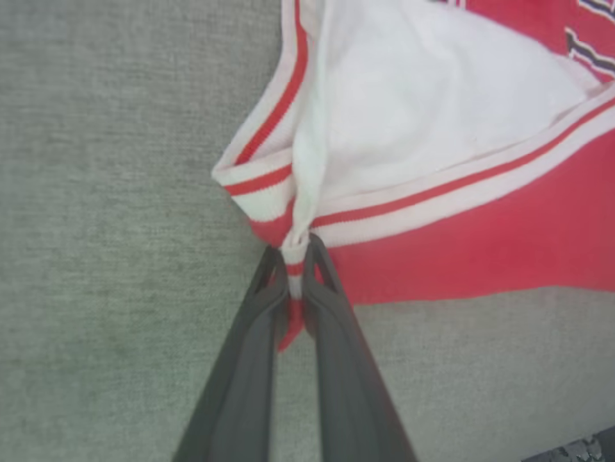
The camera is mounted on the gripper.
The distance from the camera to point (40, 290) comes out to 97 millimeters.
Looking through the camera, point (501, 337) is about 150 millimeters away.
Seen from the camera, point (478, 172) lies at a depth of 121 millimeters.
Measured point to point, point (501, 337) and point (143, 256) are 160 millimeters apart.
